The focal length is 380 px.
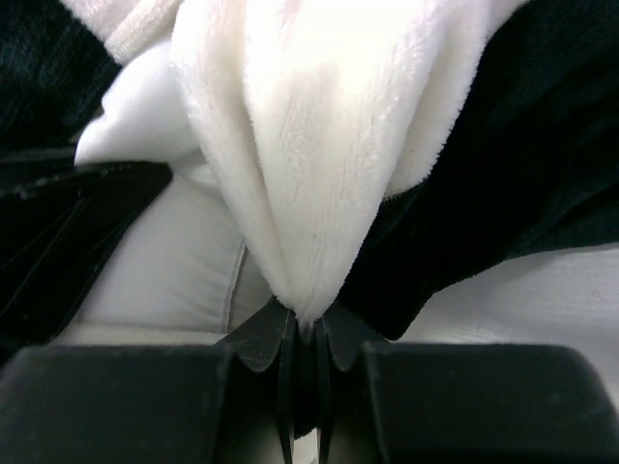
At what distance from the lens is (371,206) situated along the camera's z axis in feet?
0.31

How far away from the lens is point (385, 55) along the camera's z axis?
89mm

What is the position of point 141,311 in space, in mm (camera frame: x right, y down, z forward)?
(-71, 34, 163)

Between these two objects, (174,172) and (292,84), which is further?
(174,172)

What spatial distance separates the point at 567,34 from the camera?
118 mm

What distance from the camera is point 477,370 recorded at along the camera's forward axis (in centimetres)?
3.2

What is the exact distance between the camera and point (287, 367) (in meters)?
0.08

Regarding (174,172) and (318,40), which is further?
(174,172)

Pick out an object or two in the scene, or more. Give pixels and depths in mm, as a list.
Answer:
- pillowcase (310, 145): 96 mm

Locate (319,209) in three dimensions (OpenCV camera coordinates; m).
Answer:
(0.003, -0.006, 0.096)

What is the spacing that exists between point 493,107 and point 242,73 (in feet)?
0.28

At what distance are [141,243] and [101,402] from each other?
0.14 metres

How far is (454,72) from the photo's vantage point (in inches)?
3.71

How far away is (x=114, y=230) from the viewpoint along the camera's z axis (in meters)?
0.15

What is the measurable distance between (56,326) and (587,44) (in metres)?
0.20

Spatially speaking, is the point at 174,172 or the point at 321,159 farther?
the point at 174,172

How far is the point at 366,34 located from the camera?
9.2 centimetres

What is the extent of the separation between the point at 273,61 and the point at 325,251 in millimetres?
50
